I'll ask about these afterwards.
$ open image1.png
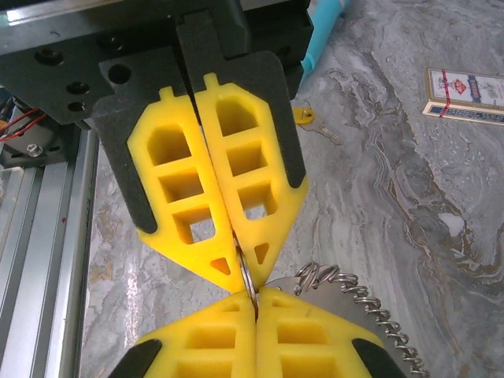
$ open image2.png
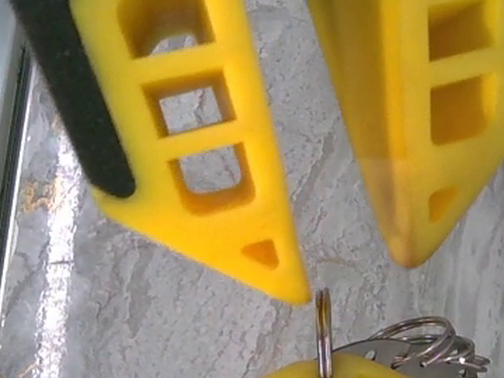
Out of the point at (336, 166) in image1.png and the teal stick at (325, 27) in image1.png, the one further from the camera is the teal stick at (325, 27) in image1.png.
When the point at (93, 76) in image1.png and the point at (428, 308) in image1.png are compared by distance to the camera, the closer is the point at (93, 76) in image1.png.
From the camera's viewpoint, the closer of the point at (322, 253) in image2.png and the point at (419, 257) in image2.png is the point at (419, 257) in image2.png.
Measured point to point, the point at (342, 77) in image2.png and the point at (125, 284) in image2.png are 155 millimetres apart.
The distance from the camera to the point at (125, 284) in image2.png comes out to 231 millimetres.
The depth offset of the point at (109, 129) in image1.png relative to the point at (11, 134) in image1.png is -222 millimetres.
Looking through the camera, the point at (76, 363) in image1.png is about 203 millimetres away.
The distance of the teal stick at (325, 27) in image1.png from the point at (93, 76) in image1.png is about 361 millimetres.
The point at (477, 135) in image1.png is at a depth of 303 millimetres.
